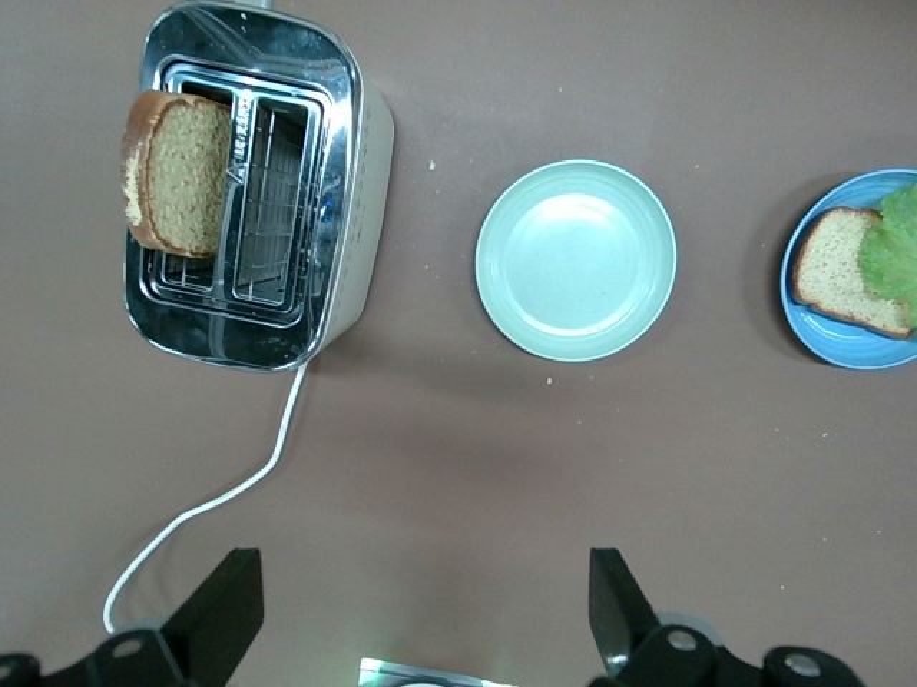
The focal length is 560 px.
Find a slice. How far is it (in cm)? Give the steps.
Location: (176, 135)
Endpoints: (165, 251), (181, 94)
Apparent span = √((181 - 165)² + (251 - 94)²) = 158 px
Actual span ≈ 10.1 cm
Distance = focal length × actual span / apparent span = 560 × 10.1 / 158 = 35.8 cm
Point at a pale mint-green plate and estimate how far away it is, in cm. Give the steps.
Location: (575, 261)
Endpoints: (575, 161), (575, 361)
Apparent span = 361 - 161 = 200 px
Actual span ≈ 20.0 cm
Distance = focal length × actual span / apparent span = 560 × 20.0 / 200 = 56.0 cm
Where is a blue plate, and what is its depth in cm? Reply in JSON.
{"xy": [846, 344], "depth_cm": 57.6}
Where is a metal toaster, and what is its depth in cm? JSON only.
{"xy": [284, 285], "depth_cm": 40.4}
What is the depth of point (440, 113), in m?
0.548
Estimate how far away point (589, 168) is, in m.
0.536
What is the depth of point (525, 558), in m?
0.651
